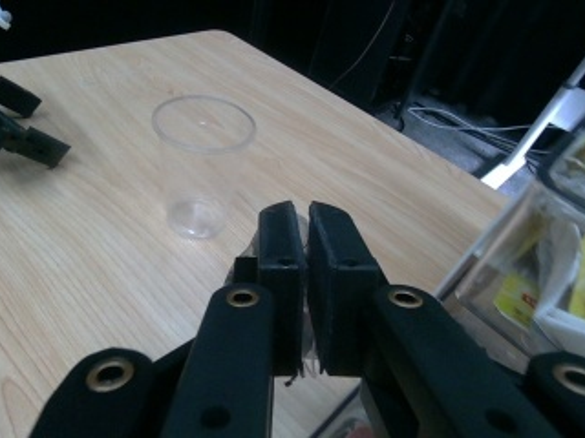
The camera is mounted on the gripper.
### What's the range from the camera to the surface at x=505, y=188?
1.690 m from the camera.

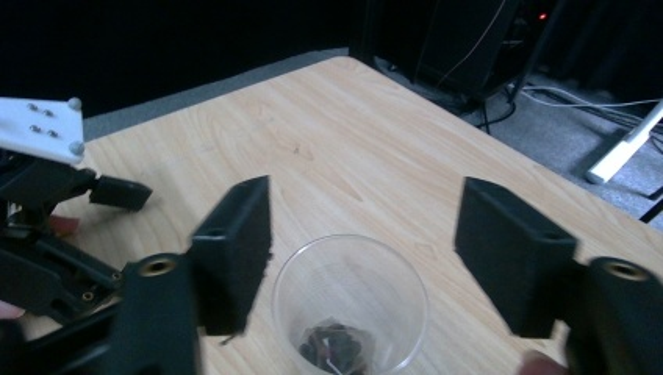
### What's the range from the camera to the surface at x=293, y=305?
0.167 m from the camera.

